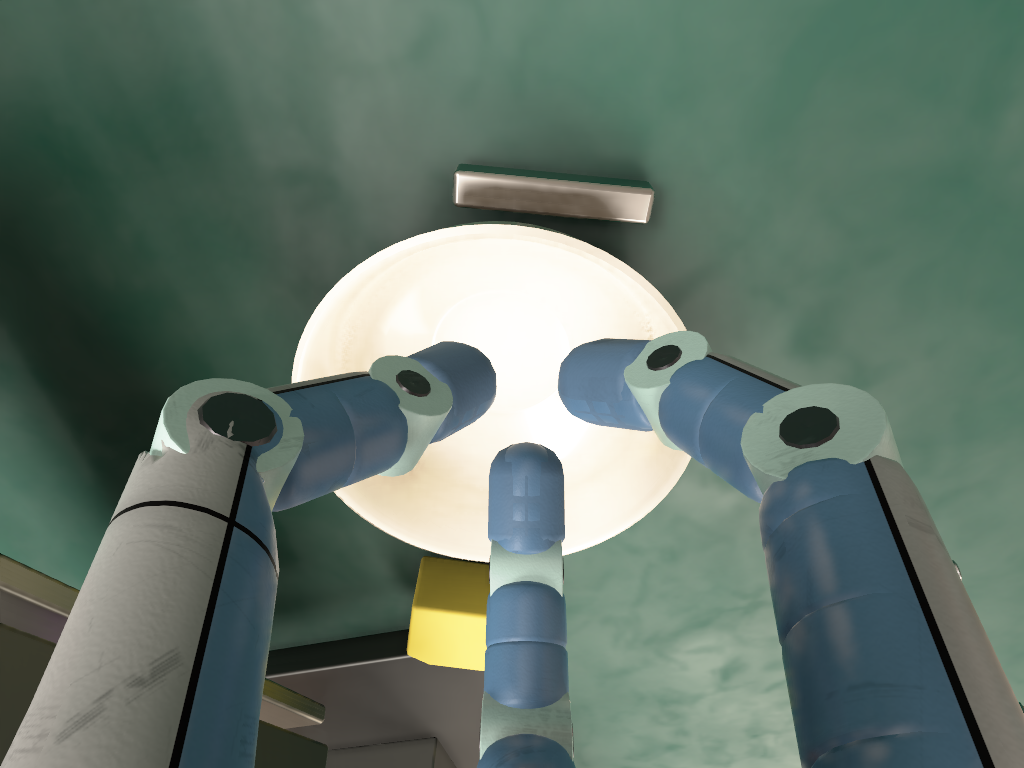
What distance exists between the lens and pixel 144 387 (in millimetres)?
248

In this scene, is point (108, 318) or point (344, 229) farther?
point (108, 318)

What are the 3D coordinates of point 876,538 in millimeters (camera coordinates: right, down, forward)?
(38, 16, 61)

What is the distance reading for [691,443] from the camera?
0.312 ft

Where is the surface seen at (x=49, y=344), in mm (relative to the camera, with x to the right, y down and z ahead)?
(-186, -16, 238)

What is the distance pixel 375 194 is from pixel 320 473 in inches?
5.57

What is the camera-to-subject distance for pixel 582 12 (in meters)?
0.17

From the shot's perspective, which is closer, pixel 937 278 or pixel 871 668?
pixel 871 668

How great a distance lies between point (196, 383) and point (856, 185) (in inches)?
8.15

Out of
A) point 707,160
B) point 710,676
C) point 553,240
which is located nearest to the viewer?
point 553,240

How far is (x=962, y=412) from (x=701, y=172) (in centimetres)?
15.6

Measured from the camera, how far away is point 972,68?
0.18 metres

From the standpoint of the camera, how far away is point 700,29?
17.4cm

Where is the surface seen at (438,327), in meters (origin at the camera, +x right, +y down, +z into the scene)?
(-0.028, -0.021, 0.222)

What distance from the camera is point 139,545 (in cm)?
6.1

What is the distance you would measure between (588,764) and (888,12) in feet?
1.46

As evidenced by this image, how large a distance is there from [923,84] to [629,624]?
27.3 cm

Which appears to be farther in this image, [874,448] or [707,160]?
[707,160]

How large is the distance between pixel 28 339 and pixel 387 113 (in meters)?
0.17

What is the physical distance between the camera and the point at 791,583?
0.209 ft

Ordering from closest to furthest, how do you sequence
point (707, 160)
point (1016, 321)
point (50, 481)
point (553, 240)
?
point (553, 240)
point (707, 160)
point (1016, 321)
point (50, 481)

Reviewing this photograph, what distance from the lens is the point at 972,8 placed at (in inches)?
6.68

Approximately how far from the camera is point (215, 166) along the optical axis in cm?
19.9
